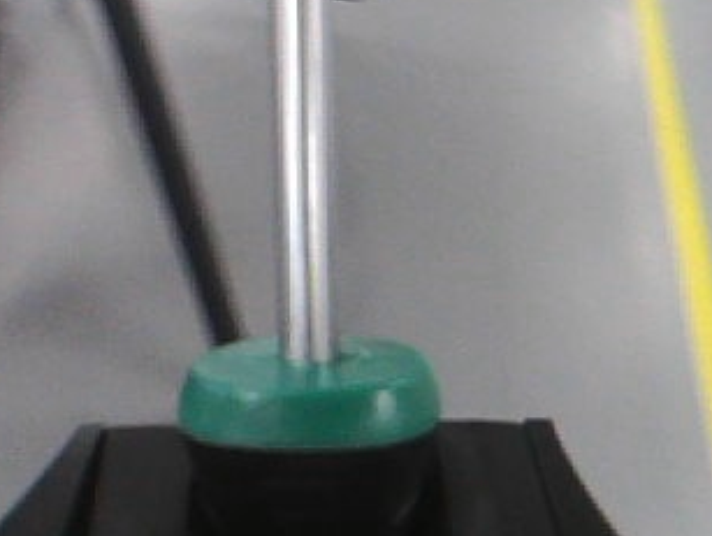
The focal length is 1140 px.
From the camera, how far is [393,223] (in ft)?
6.206

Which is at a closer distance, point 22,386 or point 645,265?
point 22,386

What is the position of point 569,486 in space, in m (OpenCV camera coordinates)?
(0.019, 0.019, 0.103)

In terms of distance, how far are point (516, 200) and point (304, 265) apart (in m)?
1.899

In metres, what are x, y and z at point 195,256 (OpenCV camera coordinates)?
(-0.189, -0.014, 1.345)

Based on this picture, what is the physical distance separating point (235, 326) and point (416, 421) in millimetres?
1339

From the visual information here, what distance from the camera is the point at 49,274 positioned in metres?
1.694

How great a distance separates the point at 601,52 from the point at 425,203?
696 mm

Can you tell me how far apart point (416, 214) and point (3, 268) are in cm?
67.4

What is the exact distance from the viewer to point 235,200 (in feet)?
6.176

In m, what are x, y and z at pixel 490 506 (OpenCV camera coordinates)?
(0.011, 0.020, 0.099)

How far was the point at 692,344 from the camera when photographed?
179.0 centimetres

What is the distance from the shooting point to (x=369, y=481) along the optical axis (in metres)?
0.107

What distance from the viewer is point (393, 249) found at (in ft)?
6.057

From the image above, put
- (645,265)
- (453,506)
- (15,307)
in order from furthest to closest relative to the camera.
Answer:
(645,265) → (15,307) → (453,506)

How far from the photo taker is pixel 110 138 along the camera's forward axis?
1955mm

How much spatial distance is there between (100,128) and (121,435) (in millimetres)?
1918

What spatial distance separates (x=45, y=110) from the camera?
198.4 centimetres

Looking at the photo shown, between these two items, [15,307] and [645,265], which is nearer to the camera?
[15,307]

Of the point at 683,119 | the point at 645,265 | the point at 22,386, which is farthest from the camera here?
the point at 683,119

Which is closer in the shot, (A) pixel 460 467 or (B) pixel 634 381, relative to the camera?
(A) pixel 460 467

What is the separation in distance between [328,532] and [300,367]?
0.017m

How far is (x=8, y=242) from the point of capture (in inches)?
68.12
